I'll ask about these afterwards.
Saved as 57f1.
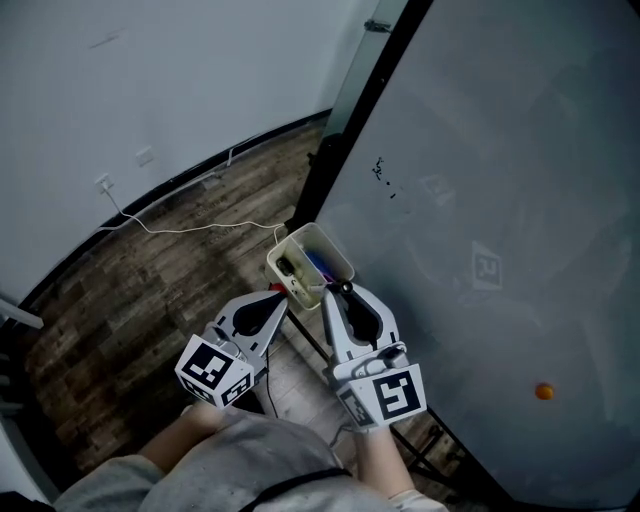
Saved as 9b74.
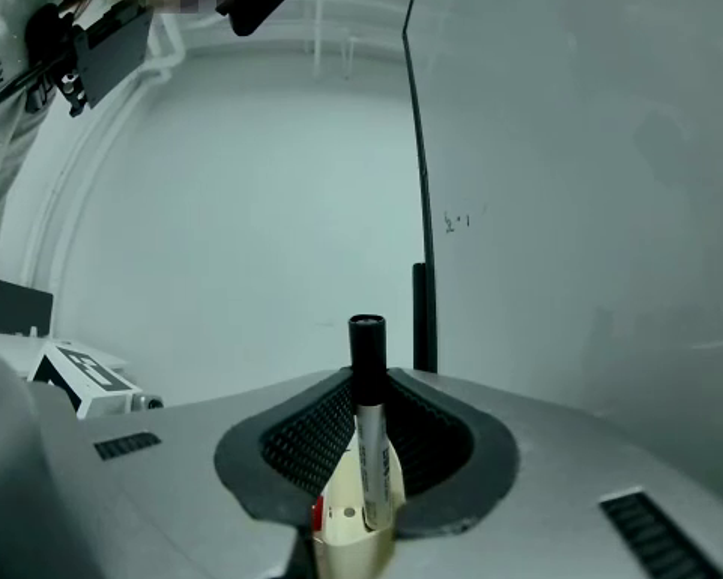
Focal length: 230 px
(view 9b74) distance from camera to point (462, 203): 0.187 m
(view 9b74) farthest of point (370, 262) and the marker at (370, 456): point (370, 262)
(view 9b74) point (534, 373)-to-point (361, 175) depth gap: 1.246 m
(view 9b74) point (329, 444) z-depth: 0.090 m
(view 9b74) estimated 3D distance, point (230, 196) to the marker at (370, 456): 1.490 m
